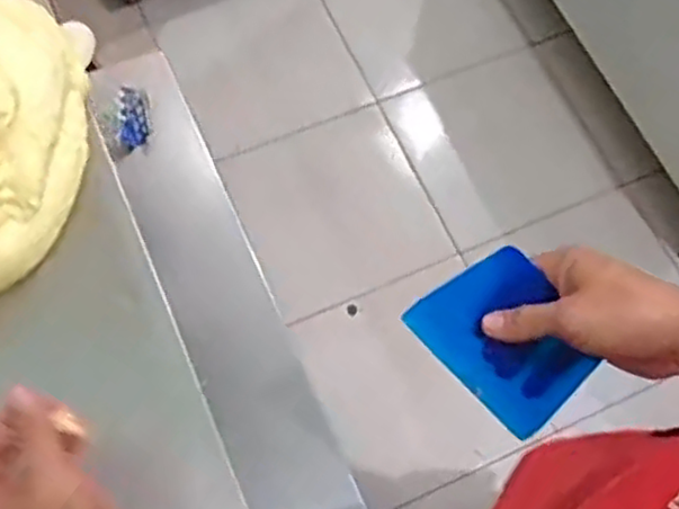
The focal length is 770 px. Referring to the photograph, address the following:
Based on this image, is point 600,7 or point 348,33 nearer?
point 600,7

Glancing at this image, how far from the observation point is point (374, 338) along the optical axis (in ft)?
4.978

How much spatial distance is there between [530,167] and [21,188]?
1269 millimetres

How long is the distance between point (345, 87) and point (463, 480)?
2.997ft

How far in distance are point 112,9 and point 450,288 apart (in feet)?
4.807

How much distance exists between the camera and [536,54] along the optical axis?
1757 millimetres

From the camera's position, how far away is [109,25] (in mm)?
1768

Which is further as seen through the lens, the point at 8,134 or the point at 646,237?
the point at 646,237

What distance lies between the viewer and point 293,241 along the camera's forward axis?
150.5 centimetres

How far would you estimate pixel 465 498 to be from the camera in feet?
4.420

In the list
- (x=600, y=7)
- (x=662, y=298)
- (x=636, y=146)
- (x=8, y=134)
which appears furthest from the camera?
(x=636, y=146)

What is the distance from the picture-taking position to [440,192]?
66.76 inches

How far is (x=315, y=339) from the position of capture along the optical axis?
147.4 cm

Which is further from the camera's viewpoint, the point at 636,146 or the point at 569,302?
the point at 636,146

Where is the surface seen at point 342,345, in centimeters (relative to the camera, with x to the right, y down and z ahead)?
(0.7, 17.5, 149.2)

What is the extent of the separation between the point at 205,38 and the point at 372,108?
0.409 metres

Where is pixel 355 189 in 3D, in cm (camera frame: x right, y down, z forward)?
(3.2, -13.1, 156.7)

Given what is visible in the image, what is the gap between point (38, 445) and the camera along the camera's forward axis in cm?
44.5

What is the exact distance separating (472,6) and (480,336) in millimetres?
1448

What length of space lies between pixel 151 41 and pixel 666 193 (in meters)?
1.190

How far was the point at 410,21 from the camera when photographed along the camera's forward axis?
182.5 centimetres

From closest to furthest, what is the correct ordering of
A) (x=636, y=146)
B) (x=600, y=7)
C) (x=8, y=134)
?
1. (x=8, y=134)
2. (x=600, y=7)
3. (x=636, y=146)

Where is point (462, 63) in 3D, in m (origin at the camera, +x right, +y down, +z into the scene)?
(0.284, -0.442, 1.788)
